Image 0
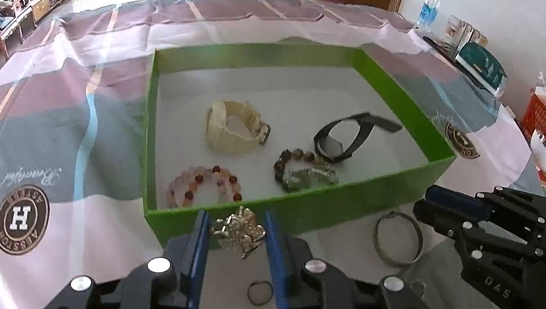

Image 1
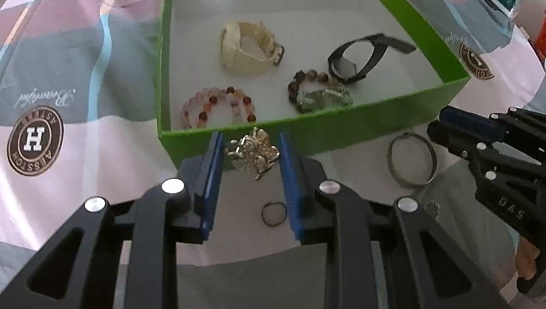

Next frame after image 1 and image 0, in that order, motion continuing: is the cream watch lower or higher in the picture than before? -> Lower
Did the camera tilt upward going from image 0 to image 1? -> No
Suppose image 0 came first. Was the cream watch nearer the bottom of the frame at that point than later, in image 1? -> Yes
